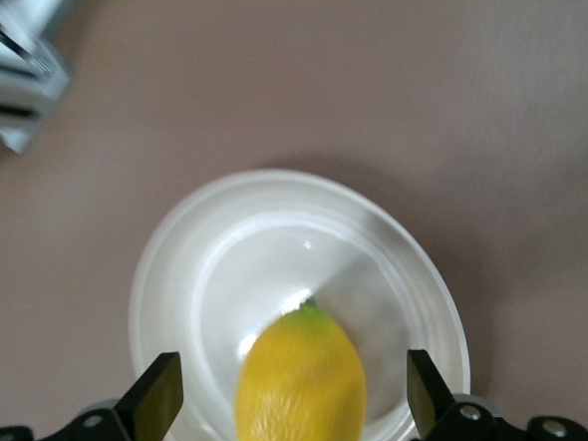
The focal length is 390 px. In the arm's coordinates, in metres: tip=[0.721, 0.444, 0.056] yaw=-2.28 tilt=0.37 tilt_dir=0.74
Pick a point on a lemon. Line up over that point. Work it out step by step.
Lemon: pixel (300, 399)
Spot straight below the gripper: (304, 348)
Error right in the image ~ 0.002 m
Error up in the image ~ -0.018 m
Image right, in the arm's axes = (cos(yaw), sin(yaw)) = (cos(-2.28), sin(-2.28)) = (-0.651, -0.759)
Image up, in the arm's axes = (-sin(yaw), cos(yaw)) = (0.759, -0.651)
Move = error right * image right + error up * image up = 0.002 * (-0.651, -0.759) + (-0.018) * (0.759, -0.651) = (-0.015, 0.010) m
New position = tip + move = (0.721, 0.444) + (-0.015, 0.010) = (0.706, 0.454) m
Distance to move = sqrt((-0.015)**2 + 0.010**2) = 0.018 m
Lined up already (within 0.02 m)? 0.018 < 0.02, so yes
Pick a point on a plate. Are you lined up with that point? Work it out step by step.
Plate: pixel (262, 239)
Spot straight below the gripper: (304, 348)
Error right in the image ~ -0.037 m
Error up in the image ~ 0.043 m
Image right, in the arm's axes = (cos(yaw), sin(yaw)) = (cos(-2.28), sin(-2.28)) = (-0.651, -0.759)
Image up, in the arm's axes = (-sin(yaw), cos(yaw)) = (0.759, -0.651)
Move = error right * image right + error up * image up = -0.037 * (-0.651, -0.759) + 0.043 * (0.759, -0.651) = (0.057, 0.000) m
New position = tip + move = (0.721, 0.444) + (0.057, 0.000) = (0.778, 0.444) m
Distance to move = sqrt(0.057**2 + 0.000**2) = 0.057 m
Lined up (within 0.02 m)? 0.057 >= 0.02, so no
